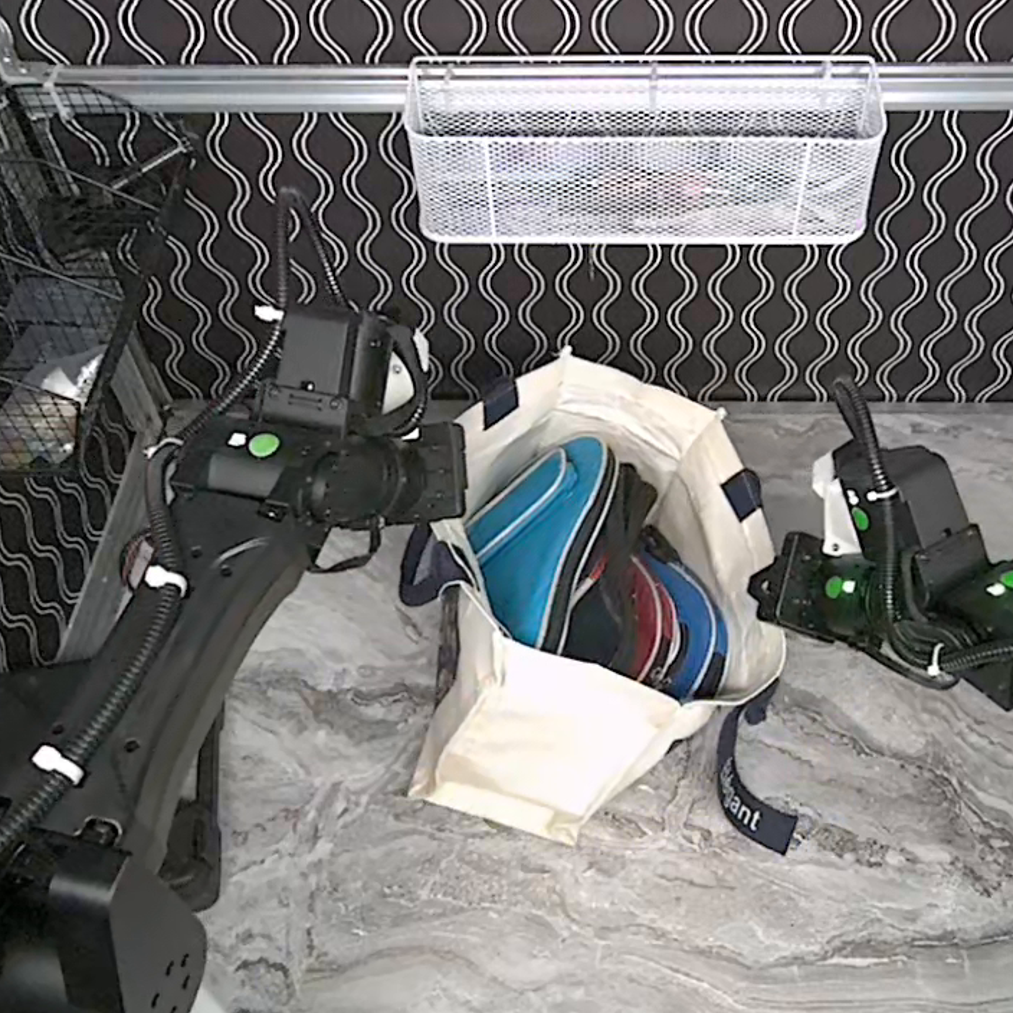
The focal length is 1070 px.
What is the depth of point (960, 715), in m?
0.99
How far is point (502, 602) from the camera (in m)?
0.80
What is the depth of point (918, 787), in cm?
94.2
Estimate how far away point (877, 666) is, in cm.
69.7
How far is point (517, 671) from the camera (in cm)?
73.8
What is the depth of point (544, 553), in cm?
82.5
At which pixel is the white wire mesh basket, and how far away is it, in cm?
(646, 147), 129.6 cm
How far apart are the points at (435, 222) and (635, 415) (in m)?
0.24
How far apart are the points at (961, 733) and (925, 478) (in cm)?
42.0
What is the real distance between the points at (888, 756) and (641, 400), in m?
0.39
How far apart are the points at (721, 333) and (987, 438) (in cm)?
32.2
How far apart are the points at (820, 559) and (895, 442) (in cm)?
49.1
